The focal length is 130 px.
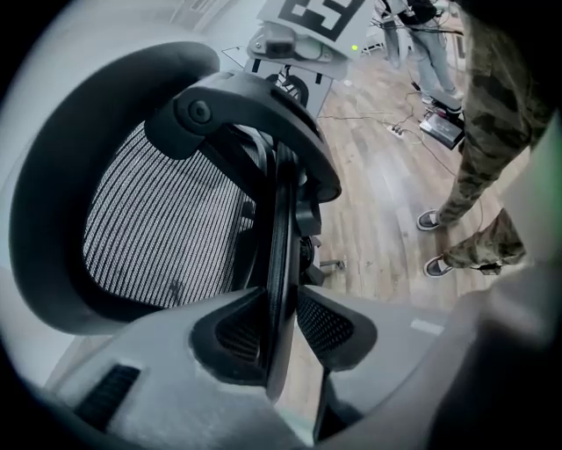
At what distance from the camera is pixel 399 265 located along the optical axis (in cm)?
60.6

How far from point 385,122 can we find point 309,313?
1.581 m

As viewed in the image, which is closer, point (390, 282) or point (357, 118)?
point (390, 282)

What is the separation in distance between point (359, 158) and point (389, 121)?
52.0 centimetres

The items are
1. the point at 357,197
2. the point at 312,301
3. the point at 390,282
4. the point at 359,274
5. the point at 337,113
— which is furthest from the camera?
the point at 337,113

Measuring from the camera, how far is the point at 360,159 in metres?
0.968

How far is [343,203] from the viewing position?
97.7 cm

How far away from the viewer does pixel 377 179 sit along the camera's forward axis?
0.838 meters

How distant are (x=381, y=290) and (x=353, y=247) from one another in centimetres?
32.9

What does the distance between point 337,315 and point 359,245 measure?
0.909 m

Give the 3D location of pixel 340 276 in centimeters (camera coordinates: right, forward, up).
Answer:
(40.3, 83.0, -36.4)

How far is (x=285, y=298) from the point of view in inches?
3.44

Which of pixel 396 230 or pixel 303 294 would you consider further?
pixel 396 230

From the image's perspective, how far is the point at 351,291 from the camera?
2.454 feet

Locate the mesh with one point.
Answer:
(168,229)

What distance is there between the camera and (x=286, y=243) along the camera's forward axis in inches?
3.87

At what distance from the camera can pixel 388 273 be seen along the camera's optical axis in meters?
0.636

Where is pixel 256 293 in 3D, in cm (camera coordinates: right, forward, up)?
(-1.6, 8.1, -4.7)
